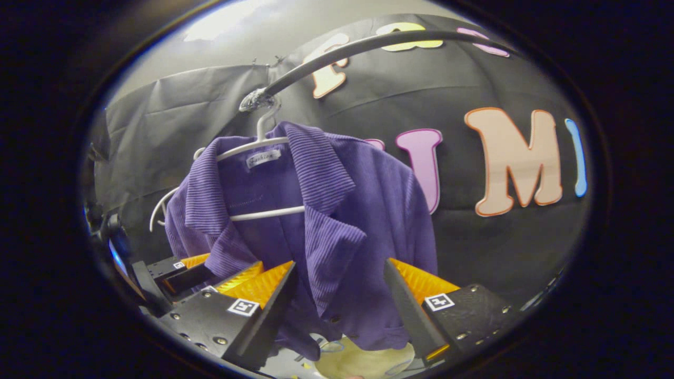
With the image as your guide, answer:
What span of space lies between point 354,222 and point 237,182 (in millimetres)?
157

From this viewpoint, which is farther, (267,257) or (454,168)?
(454,168)

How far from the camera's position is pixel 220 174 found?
0.583 ft

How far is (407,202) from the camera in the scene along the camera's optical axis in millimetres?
178

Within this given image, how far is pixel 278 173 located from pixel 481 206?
435 mm

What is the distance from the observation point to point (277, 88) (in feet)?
0.515

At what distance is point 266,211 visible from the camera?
0.637 feet

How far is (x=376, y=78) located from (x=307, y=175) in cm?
46.6

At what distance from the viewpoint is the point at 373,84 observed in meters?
0.402

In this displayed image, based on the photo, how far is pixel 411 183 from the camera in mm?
181

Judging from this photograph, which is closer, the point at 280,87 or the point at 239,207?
the point at 280,87

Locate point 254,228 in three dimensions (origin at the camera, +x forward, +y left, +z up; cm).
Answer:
(19.3, 10.7, -5.1)

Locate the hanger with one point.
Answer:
(263, 213)

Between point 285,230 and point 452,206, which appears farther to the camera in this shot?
point 452,206

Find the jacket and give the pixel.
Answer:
(337, 211)

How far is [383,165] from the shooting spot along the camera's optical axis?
184mm

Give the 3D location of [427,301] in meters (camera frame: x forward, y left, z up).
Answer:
(0.062, -0.047, -0.065)

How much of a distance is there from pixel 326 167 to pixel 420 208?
12.4 cm

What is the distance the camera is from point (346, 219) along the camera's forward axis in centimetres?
17.4

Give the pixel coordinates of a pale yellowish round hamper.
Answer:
(364, 363)
